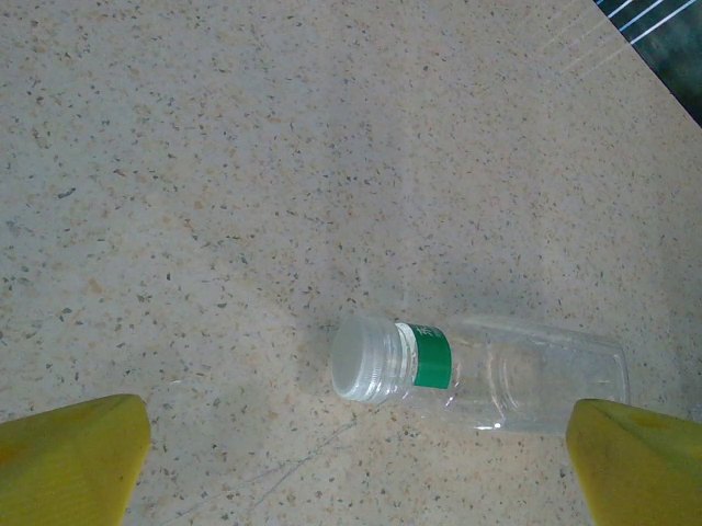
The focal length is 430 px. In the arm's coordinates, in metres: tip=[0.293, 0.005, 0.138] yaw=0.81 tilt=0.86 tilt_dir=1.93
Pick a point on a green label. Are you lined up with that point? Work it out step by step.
Green label: pixel (432, 344)
Spot straight below the gripper: (236, 398)
Gap right in the image ≈ 0.081 m
Gap up in the image ≈ 0.026 m
Image right, in the arm's axes = (cos(yaw), sin(yaw)) = (cos(0.81), sin(0.81)) = (0.689, 0.724)
Image up, in the arm's axes = (-sin(yaw), cos(yaw)) = (-0.724, 0.689)
Move = gap right × image right + gap up × image up = 0.081 × (0.689, 0.724) + 0.026 × (-0.724, 0.689) = (0.037, 0.077) m
Goal = tip + move = (0.293, 0.005) + (0.037, 0.077) = (0.330, 0.082) m
Distance to move = √(0.037² + 0.077²) = 0.085 m
Lined up (within 0.02 m)? 0.085 ≥ 0.02, so no
